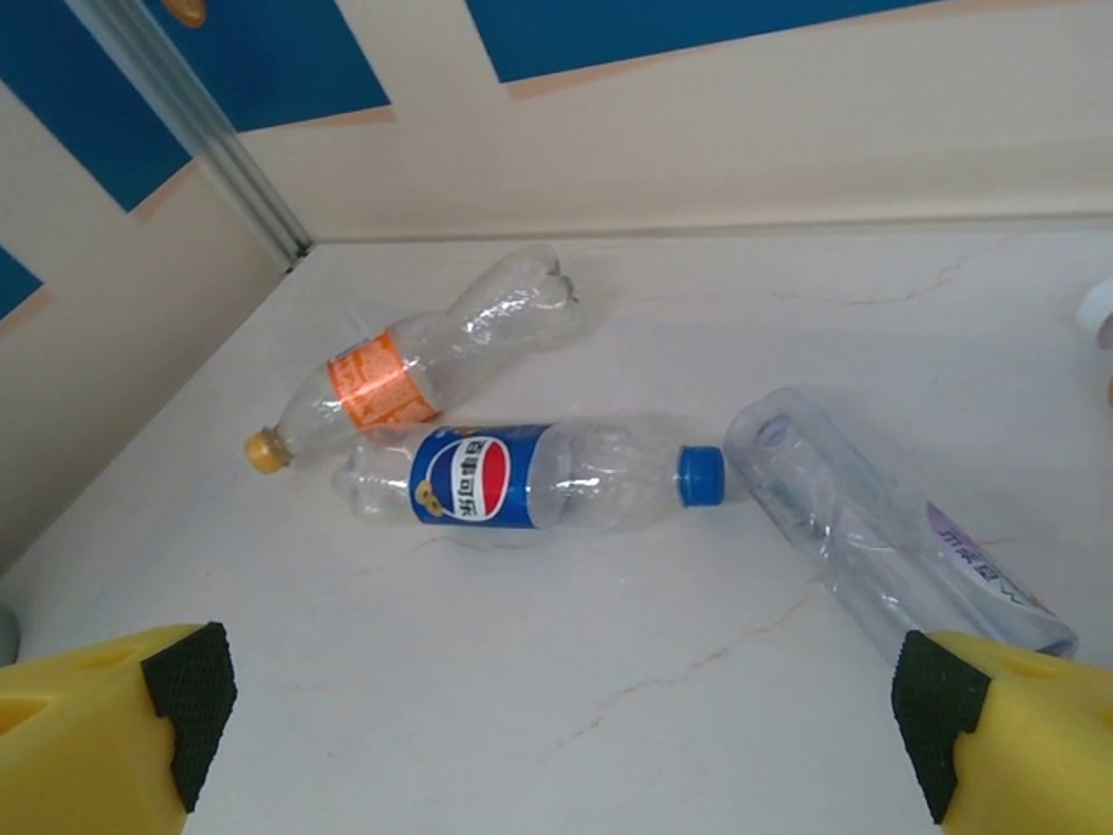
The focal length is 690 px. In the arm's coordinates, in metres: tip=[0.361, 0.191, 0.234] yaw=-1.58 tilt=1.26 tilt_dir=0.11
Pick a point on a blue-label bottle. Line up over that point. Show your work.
Blue-label bottle: at (522, 479)
Going straight down, the gripper lands: below the picture
Gap right in the picture ≈ -0.084 m
Gap up in the picture ≈ 0.185 m
Picture right, in the arm's axes = (cos(yaw), sin(yaw)) = (cos(-1.58), sin(-1.58)) = (-0.009, -1.000)
Picture up, in the arm's axes = (-sin(yaw), cos(yaw)) = (1.000, -0.009)
Move = gap right × picture right + gap up × picture up = -0.084 × (-0.009, -1.000) + 0.185 × (1.000, -0.009) = (0.186, 0.082) m
Target = tip + move = (0.361, 0.191) + (0.186, 0.082) = (0.547, 0.273) m
Distance to move = √(0.186² + 0.082²) = 0.203 m
Lined up before the move (within 0.02 m)? 0.203 ≥ 0.02, so no
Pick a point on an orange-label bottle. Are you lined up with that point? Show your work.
Orange-label bottle: at (392, 374)
Going straight down, the gripper lands: below the picture
Gap right in the picture ≈ -0.178 m
Gap up in the picture ≈ 0.293 m
Picture right, in the arm's axes = (cos(yaw), sin(yaw)) = (cos(-1.58), sin(-1.58)) = (-0.009, -1.000)
Picture up, in the arm's axes = (-sin(yaw), cos(yaw)) = (1.000, -0.009)
Move = gap right × picture right + gap up × picture up = -0.178 × (-0.009, -1.000) + 0.293 × (1.000, -0.009) = (0.295, 0.175) m
Target = tip + move = (0.361, 0.191) + (0.295, 0.175) = (0.656, 0.366) m
Distance to move = √(0.295² + 0.175²) = 0.343 m
Lined up (within 0.02 m)? 0.343 ≥ 0.02, so no
